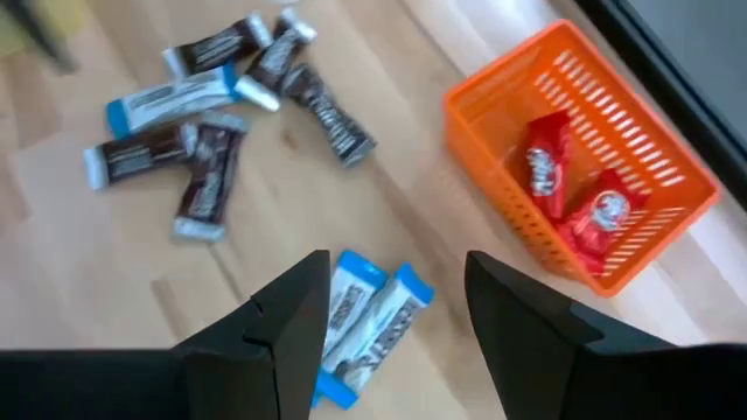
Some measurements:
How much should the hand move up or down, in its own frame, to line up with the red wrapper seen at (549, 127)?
Up by 0.016 metres.
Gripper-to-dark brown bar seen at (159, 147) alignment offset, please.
Left by 0.155 metres, then up by 0.005 metres.
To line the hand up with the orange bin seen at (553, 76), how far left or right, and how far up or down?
Right by 0.126 metres, then up by 0.050 metres.
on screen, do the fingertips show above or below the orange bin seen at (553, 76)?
Below.
